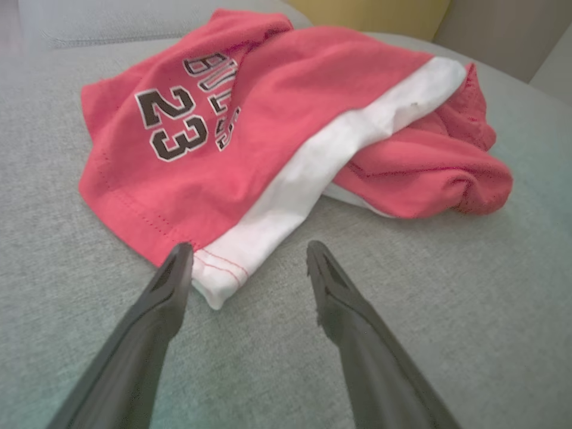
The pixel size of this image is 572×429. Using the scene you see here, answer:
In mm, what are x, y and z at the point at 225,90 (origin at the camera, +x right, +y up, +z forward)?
(-32, 66, 154)

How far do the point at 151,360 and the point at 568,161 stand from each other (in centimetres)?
37.2

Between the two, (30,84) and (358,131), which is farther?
(30,84)

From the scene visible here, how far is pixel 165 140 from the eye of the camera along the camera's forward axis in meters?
0.141

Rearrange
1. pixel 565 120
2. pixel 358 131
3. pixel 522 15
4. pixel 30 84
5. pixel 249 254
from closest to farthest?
pixel 249 254, pixel 358 131, pixel 30 84, pixel 565 120, pixel 522 15

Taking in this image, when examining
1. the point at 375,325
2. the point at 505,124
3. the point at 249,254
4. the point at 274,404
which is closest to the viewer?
the point at 375,325

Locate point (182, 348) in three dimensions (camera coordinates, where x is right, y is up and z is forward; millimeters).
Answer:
(-37, -48, 98)

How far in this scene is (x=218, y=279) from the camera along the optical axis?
0.354ft

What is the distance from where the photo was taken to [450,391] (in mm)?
120

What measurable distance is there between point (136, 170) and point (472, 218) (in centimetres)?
19.4

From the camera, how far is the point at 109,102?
147 mm

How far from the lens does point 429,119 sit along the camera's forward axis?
191mm

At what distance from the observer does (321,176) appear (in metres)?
0.139

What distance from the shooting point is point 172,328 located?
0.078 metres

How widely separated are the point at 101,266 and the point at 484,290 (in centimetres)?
18.3

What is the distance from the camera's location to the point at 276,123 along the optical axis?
0.149 meters

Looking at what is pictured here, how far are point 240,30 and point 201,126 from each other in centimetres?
5.7

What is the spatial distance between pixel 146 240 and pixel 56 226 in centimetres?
4.0

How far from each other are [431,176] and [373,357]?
0.115 m

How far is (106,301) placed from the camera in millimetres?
99

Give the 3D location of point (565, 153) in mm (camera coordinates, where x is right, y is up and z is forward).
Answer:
(261, 57, 296)

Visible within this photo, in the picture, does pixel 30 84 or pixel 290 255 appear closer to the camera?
pixel 290 255

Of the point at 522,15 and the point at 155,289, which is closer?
the point at 155,289
